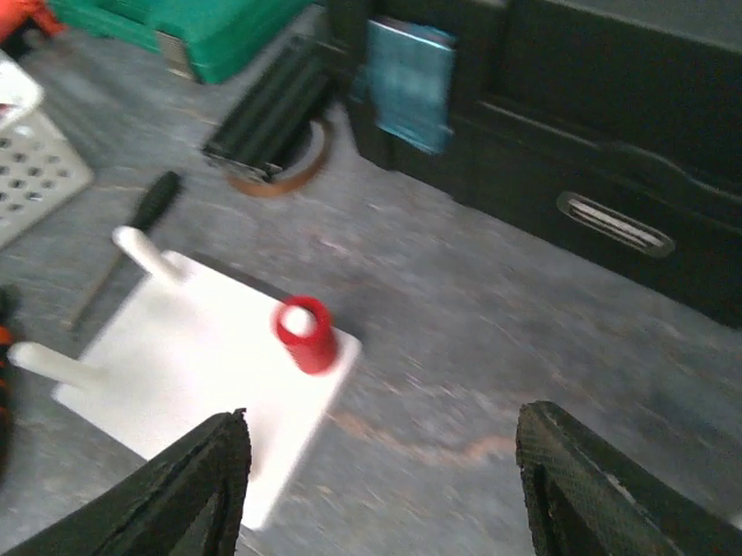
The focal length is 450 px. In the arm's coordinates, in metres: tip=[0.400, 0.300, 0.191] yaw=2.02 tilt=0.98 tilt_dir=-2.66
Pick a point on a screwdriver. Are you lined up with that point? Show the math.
Screwdriver: at (155, 200)
Going straight down, the gripper lands at: (391, 489)
Error right in the image: about -0.181 m
Error up in the image: about 0.205 m
Image right, in the arm's axes = (cos(yaw), sin(yaw)) = (cos(2.02), sin(2.02)) = (-0.434, 0.901)
Image up, in the arm's axes = (-sin(yaw), cos(yaw)) = (-0.901, -0.434)
Move = error right * image right + error up * image up = -0.181 * (-0.434, 0.901) + 0.205 * (-0.901, -0.434) = (-0.106, -0.252) m
New position = tip + move = (0.400, 0.300) + (-0.106, -0.252) = (0.294, 0.048) m
Length of the move = sqrt((-0.106)^2 + (-0.252)^2) = 0.273 m
Lined up (within 0.02 m)? 0.273 >= 0.02, so no
